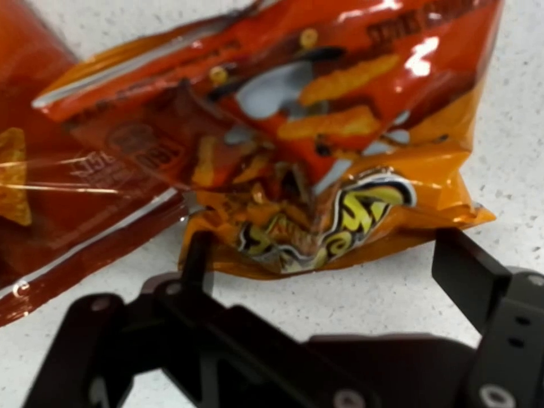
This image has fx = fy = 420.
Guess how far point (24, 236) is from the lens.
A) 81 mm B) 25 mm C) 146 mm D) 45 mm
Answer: C) 146 mm
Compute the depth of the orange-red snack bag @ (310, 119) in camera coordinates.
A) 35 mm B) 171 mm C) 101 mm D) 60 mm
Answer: C) 101 mm
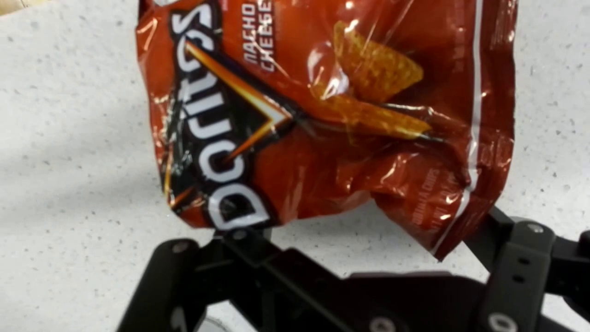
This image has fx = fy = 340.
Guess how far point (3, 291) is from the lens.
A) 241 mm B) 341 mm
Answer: A) 241 mm
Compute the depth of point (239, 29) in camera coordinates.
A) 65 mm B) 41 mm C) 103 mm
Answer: C) 103 mm
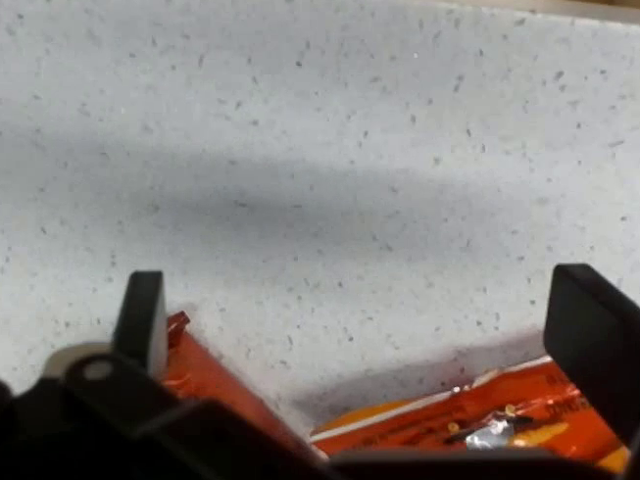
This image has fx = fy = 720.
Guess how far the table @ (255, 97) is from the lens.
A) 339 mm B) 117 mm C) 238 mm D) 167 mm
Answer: C) 238 mm
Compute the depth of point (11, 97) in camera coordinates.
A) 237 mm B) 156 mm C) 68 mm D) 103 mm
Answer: A) 237 mm
